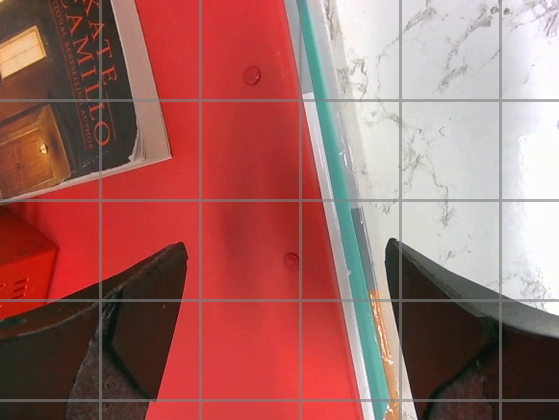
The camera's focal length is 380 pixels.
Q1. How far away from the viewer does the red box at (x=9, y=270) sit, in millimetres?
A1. 227 mm

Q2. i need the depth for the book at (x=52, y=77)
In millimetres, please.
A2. 200 mm

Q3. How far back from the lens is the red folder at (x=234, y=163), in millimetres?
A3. 181 mm

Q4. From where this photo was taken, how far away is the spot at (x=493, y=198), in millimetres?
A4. 192 mm

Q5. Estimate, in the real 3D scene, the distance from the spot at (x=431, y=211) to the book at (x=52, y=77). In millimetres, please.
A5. 215 mm

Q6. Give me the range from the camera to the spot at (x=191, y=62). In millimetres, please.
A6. 180 mm

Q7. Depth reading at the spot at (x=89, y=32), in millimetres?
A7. 184 mm

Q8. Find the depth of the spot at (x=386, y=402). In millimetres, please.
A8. 188 mm

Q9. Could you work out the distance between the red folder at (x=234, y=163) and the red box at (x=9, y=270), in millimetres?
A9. 158 mm

